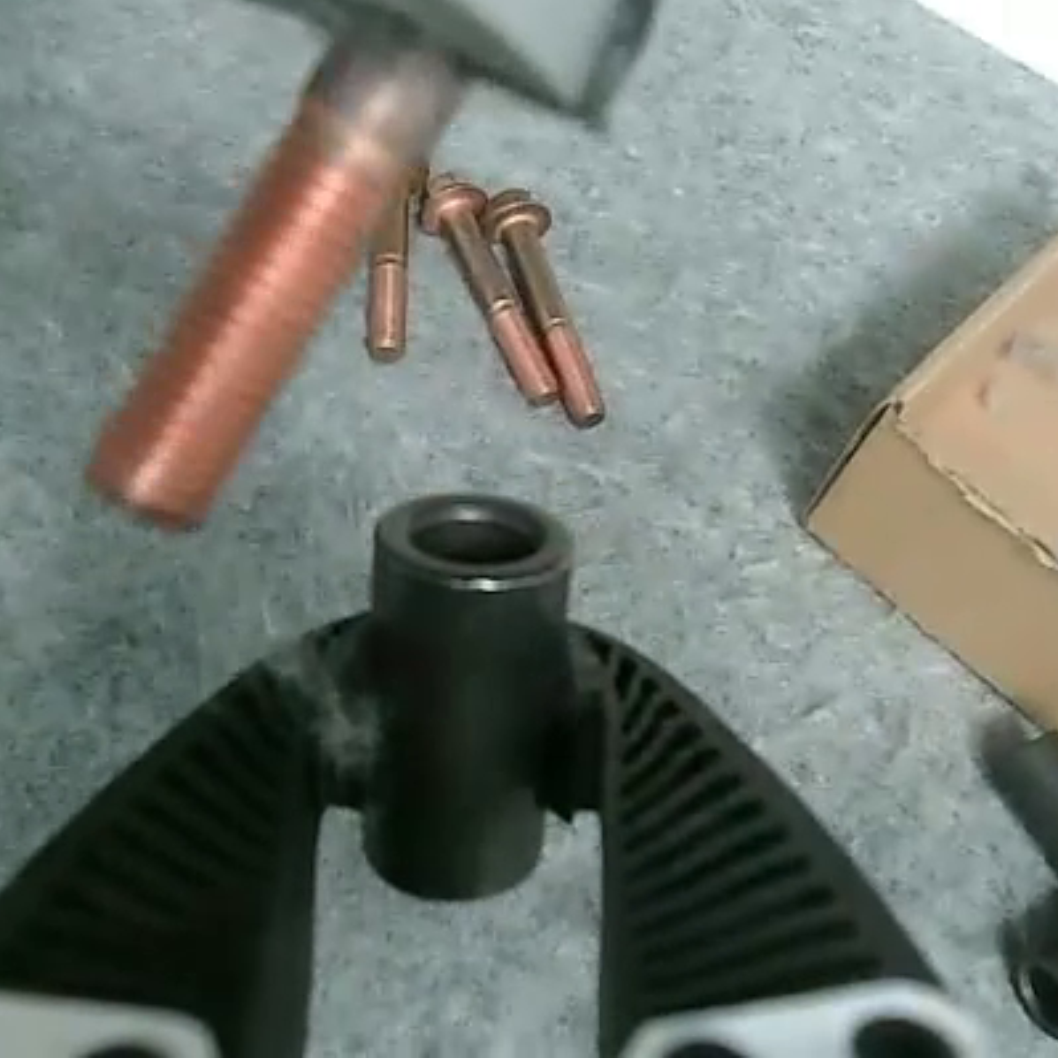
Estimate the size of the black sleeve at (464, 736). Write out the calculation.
True size ~ 3.8 cm
Edges: (464, 494), (464, 900)
Apparent size = 900 - 494 = 406 px
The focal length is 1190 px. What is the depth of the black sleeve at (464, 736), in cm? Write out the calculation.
Depth = focal length * true size / apparent size = 1190 * 3.8 / 406 = 11.1 cm
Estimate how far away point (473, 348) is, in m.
0.320
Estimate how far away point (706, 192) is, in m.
0.383
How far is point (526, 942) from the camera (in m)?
0.229
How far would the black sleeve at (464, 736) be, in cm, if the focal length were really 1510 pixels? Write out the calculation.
Depth = focal length * true size / apparent size = 1510 * 3.8 / 406 = 14.1 cm
